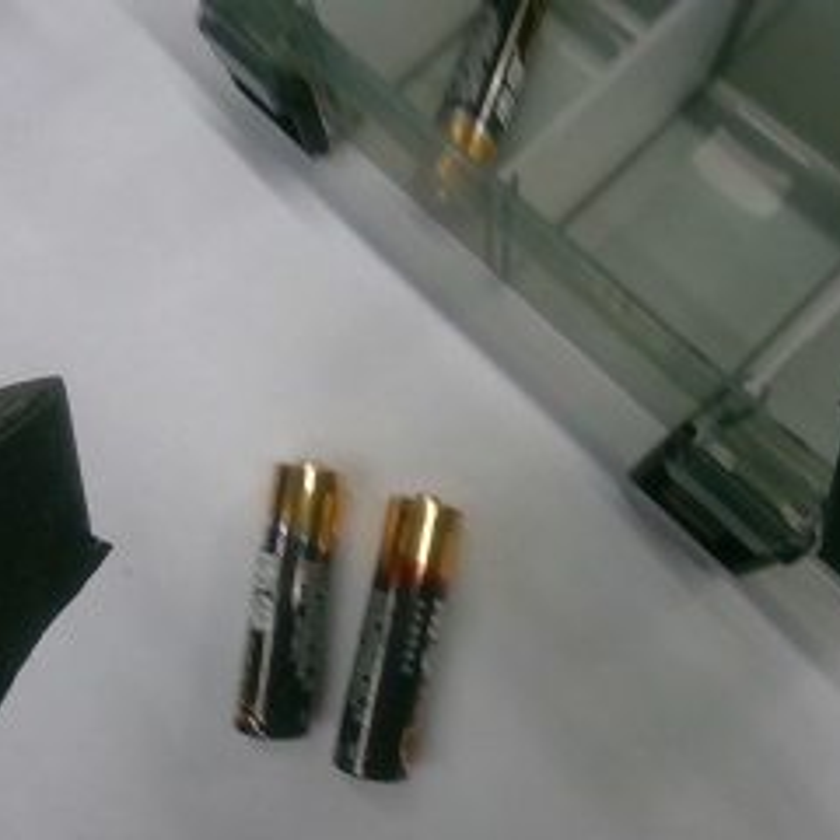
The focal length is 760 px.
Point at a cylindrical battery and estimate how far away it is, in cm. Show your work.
Location: (281, 652)
Opposite edges: (272, 735), (310, 465)
Span in pixels = sqrt((310 - 272)^2 + (735 - 465)^2) = 273 px
True span ≈ 4.8 cm
Depth = focal length * true span / span in pixels = 760 * 4.8 / 273 = 13.4 cm
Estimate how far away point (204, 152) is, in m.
0.169
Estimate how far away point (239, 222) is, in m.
0.165
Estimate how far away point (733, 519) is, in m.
0.118
